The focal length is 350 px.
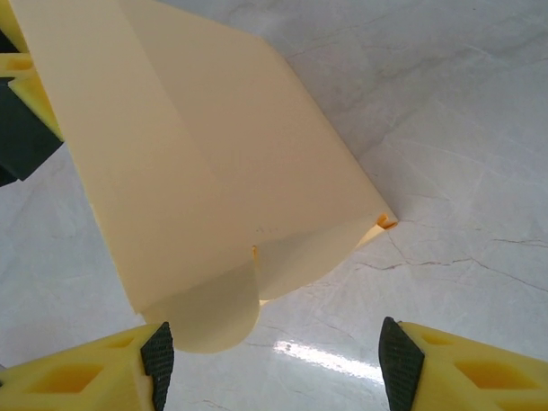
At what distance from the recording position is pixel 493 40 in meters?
0.199

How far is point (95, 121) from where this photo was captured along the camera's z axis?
0.399 ft

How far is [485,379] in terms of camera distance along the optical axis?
70 mm

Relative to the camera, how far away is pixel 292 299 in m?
0.266

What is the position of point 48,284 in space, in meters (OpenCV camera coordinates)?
(-0.300, 0.105, 0.460)

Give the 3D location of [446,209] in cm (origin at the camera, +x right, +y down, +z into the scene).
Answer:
(10.3, 0.3, 21.1)

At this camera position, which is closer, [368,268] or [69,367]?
[69,367]

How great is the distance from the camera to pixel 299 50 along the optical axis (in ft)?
0.867

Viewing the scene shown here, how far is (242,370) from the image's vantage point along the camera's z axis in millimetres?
290

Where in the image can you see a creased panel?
[194, 171]

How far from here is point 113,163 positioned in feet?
0.382

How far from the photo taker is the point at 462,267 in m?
0.206

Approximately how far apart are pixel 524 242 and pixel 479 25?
125mm

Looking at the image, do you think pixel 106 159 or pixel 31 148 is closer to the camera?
pixel 106 159

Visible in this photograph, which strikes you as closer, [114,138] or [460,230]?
[114,138]

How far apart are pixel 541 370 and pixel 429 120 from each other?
0.590 ft

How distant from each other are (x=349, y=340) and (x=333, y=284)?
39 mm

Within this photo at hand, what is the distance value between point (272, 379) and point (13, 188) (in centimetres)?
48.6
